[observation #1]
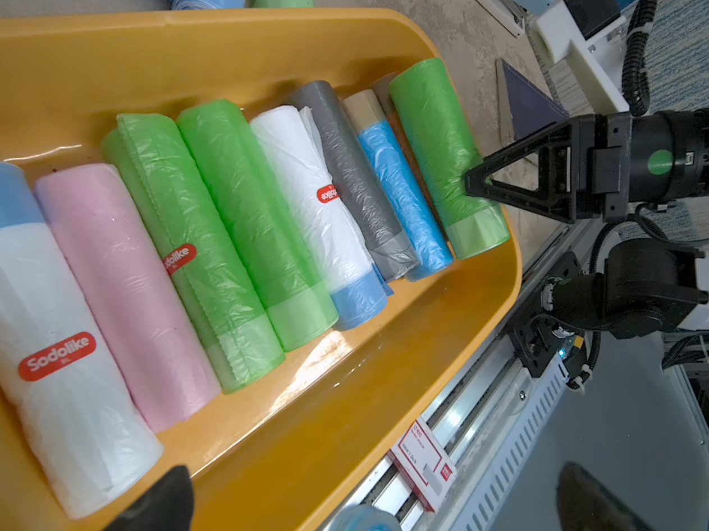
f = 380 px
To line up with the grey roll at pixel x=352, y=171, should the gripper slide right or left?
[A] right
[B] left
B

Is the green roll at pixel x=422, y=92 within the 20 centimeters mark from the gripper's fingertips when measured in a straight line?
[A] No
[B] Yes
A

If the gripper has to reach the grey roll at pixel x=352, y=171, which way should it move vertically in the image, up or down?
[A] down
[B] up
B

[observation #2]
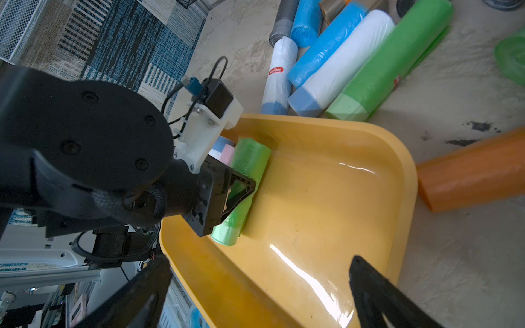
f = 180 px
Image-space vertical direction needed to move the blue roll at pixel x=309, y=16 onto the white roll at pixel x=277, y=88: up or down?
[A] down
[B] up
A

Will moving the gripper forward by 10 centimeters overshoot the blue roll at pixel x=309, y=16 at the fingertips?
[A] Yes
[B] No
B

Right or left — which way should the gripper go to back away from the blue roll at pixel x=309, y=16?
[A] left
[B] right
A

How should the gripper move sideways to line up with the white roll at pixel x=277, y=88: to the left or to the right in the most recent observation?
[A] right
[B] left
A

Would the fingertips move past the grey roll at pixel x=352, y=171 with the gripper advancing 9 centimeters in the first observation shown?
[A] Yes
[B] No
B

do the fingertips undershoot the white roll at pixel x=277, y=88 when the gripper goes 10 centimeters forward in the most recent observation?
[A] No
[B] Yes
B

